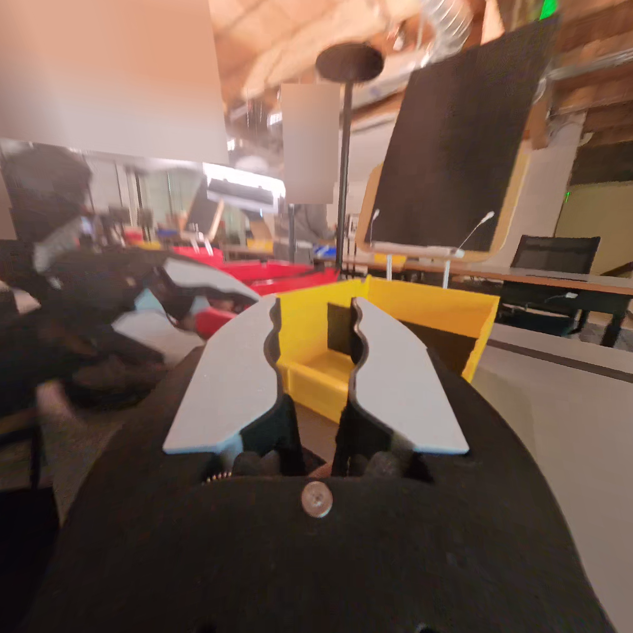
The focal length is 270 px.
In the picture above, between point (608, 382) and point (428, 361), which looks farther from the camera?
point (608, 382)

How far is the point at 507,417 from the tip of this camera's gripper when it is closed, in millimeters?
273

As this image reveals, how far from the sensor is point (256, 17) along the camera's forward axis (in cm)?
322.2

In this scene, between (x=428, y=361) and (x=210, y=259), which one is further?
(x=210, y=259)

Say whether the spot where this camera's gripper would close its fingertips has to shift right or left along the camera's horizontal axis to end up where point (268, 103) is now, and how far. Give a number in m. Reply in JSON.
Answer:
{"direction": "left", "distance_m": 0.882}

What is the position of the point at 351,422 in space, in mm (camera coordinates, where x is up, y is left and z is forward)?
(-31, -10, 77)

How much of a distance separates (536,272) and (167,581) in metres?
2.141

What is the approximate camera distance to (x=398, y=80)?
9.916ft

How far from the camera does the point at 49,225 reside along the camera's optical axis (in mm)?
150

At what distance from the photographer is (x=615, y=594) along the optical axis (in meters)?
0.141

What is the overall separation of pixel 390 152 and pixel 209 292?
0.641 m

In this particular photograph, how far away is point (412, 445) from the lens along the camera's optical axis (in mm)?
63

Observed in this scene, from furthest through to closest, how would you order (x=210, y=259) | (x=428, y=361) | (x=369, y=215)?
(x=210, y=259) → (x=369, y=215) → (x=428, y=361)

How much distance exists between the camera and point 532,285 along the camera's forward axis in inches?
60.14

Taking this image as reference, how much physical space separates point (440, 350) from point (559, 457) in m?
0.133

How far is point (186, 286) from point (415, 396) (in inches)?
8.26

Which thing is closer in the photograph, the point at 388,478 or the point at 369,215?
the point at 388,478

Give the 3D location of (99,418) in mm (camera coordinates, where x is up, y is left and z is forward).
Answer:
(-94, 200, 244)

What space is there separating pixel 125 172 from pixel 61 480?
6.365 metres

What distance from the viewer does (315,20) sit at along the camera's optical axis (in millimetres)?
3188

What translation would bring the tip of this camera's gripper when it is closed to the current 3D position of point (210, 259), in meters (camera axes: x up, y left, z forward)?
(0.202, 0.390, 0.836)

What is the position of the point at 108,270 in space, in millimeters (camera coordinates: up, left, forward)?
(34, 157, 200)

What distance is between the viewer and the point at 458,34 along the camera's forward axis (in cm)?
231.9

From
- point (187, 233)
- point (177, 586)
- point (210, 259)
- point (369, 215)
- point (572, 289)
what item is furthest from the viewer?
point (572, 289)

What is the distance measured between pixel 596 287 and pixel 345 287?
1.524 m

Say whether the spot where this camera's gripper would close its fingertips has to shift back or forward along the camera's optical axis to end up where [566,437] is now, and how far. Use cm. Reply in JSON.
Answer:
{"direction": "forward", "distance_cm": 11.3}

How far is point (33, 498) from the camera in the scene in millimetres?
184
